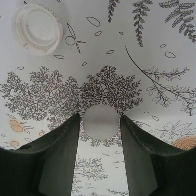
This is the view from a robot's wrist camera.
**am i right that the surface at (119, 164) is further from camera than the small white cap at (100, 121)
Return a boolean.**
true

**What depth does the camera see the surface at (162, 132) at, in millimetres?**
roughly 157 millimetres

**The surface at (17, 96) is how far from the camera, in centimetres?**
roughly 14.1 centimetres

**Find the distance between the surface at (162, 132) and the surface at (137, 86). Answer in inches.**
roughly 2.4 inches

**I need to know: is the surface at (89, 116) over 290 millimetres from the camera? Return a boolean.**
false

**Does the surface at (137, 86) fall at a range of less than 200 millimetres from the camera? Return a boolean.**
true

